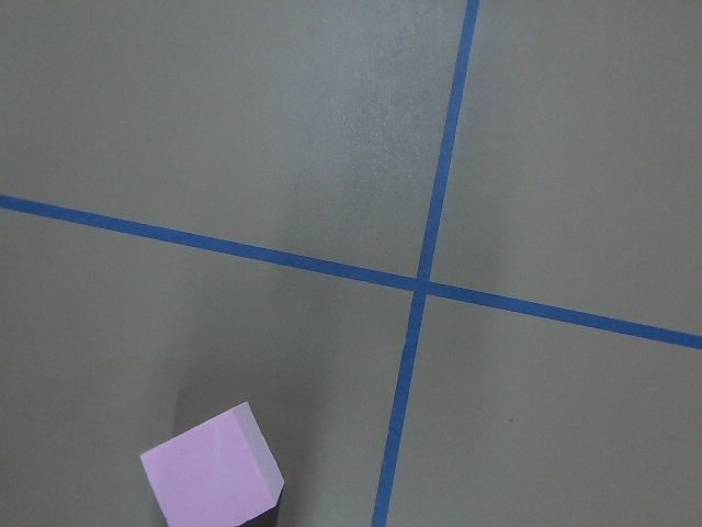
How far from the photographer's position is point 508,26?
1.402ft

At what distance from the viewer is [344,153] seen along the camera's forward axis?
40.4 centimetres

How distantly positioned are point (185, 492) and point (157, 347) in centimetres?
11.4

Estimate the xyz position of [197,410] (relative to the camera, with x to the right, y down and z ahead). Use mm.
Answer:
(-111, 107, 366)

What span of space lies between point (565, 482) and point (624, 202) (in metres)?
0.219

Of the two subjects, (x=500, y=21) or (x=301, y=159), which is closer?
(x=301, y=159)

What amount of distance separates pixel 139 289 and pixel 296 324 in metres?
0.121

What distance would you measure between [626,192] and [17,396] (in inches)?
19.19

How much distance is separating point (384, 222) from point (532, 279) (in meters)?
0.122

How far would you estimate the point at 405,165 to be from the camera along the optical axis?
40.3cm

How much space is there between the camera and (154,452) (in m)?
0.302

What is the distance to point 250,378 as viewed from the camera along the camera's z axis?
0.371 meters

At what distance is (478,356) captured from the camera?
1.240 ft

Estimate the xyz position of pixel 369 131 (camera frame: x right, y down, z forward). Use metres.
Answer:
(0.014, -0.105, 0.407)

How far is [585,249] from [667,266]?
6.6 cm

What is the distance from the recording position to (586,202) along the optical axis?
1.316ft

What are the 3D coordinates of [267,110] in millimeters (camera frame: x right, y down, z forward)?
(-68, -122, 408)

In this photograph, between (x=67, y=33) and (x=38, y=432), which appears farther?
(x=67, y=33)

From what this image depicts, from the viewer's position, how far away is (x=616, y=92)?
419 millimetres

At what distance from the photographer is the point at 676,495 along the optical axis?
0.364m

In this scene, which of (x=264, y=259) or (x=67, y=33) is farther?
(x=67, y=33)
